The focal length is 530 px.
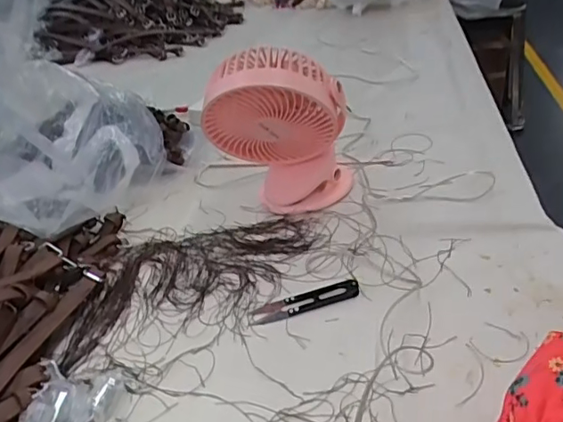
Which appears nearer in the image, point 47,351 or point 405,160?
point 47,351

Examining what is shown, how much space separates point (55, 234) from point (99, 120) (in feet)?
0.457

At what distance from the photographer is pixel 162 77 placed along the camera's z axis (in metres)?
1.094

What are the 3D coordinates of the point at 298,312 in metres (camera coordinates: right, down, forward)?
(0.015, 0.090, 0.467)

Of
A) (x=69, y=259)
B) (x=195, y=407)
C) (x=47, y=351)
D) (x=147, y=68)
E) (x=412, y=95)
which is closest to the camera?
(x=195, y=407)

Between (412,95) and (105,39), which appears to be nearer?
(412,95)

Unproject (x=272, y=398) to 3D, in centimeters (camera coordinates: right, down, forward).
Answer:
(-0.7, 14.3, 40.2)

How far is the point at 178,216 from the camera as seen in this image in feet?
2.061

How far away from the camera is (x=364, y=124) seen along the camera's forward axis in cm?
76.7

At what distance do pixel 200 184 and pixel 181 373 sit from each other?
11.30 inches

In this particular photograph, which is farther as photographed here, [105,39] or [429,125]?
[105,39]

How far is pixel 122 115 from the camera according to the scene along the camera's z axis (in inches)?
24.08

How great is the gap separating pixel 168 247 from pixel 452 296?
28.6cm

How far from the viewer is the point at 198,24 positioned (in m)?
1.199

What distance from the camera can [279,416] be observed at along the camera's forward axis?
0.389m

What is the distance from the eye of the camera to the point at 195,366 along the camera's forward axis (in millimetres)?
434

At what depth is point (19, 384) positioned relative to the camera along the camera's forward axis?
40.5 cm

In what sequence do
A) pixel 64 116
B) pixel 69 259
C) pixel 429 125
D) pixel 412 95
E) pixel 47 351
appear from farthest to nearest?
pixel 412 95
pixel 429 125
pixel 64 116
pixel 69 259
pixel 47 351

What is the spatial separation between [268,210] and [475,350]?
267mm

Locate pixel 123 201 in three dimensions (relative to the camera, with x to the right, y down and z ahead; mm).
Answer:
(-188, -11, 624)

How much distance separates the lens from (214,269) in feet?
1.738

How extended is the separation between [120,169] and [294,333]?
29.1 centimetres

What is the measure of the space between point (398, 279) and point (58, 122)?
1.419 ft
